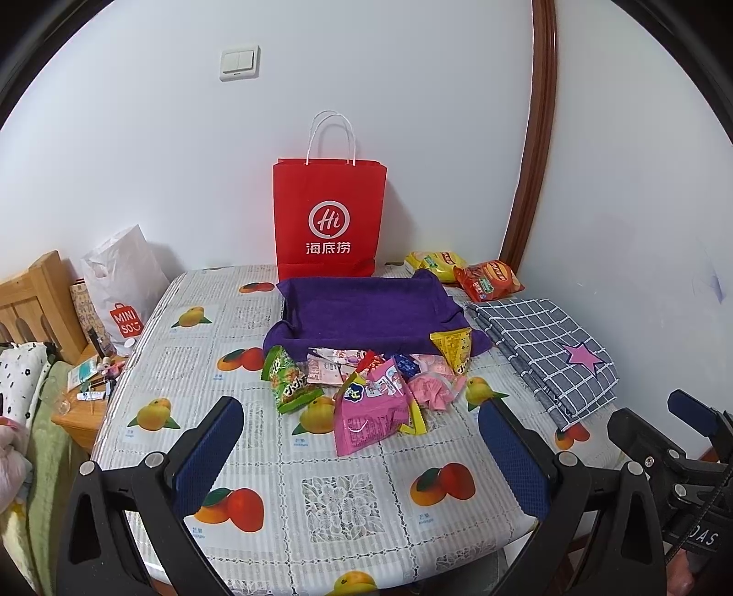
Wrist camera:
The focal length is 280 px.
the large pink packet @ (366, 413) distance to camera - 31.1 cm
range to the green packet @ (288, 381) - 35.4 cm
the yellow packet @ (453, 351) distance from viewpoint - 42.4 cm
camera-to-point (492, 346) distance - 49.7 cm
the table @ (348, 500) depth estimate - 26.2 cm
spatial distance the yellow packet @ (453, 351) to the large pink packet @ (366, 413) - 18.8 cm
